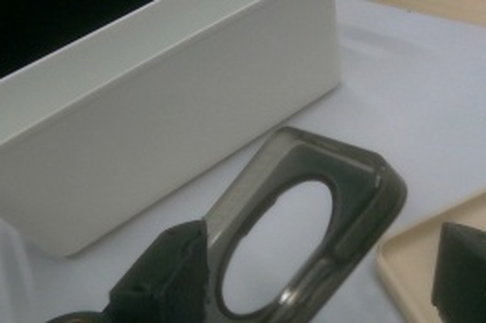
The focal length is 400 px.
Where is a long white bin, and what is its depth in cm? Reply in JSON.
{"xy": [81, 136], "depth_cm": 23.3}
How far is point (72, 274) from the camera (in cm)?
27.0
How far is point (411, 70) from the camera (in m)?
0.324
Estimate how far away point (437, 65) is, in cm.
32.0
